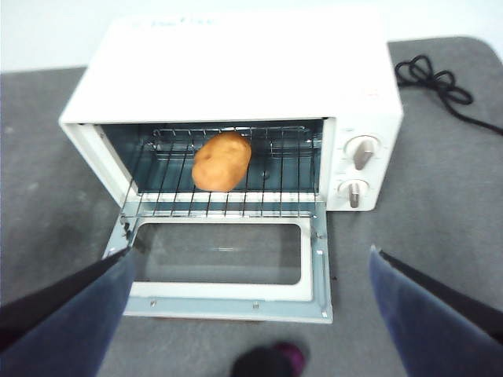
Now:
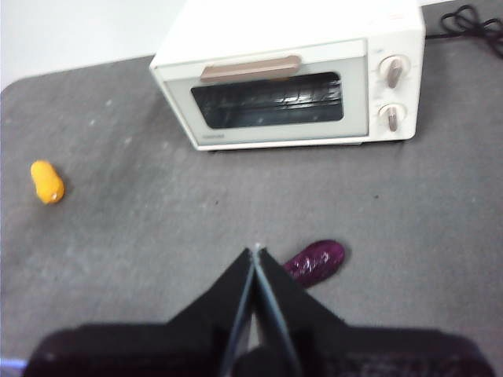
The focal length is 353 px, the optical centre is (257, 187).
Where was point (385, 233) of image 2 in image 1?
[346, 328]
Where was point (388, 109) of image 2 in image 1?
[350, 185]
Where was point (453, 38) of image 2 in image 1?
[406, 87]
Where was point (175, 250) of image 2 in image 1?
hidden
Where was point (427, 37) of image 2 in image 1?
hidden
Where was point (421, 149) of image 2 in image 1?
[379, 219]
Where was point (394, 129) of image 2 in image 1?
[356, 205]
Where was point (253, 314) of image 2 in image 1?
on the gripper
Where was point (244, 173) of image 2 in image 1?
[182, 239]
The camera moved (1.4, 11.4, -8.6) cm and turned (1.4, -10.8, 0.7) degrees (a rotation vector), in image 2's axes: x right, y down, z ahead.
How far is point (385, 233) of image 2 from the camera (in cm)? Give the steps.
Match in image 1: (346, 328)
Lens distortion: small
With the camera's turn undone = (346, 328) rotated by (-1.4, 10.8, -0.7) degrees = (425, 347)
Parallax in y = 347 − 233 = 114 px
Pixels from centre = 347 − 187 = 160 px
Depth = (focal length × move down − pixels from centre × move ahead) ÷ parallax = (353 × 11.4 − 160 × (-8.6)) ÷ 114 = (4024.2 − (-1376)) ÷ 114 = 5400.2 ÷ 114 = 47.4 cm
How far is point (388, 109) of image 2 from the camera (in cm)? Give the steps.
Match in image 1: (350, 185)
Lens distortion: small
With the camera's turn undone = (350, 185) rotated by (-1.4, 10.8, -0.7) degrees = (426, 192)
Parallax in y = 192 − 109 = 83 px
Pixels from centre = 192 − 187 = 5 px
Depth = (focal length × move down − pixels from centre × move ahead) ÷ parallax = (353 × 11.4 − 5 × (-8.6)) ÷ 83 = (4024.2 − (-43)) ÷ 83 = 4067.2 ÷ 83 = 49.0 cm
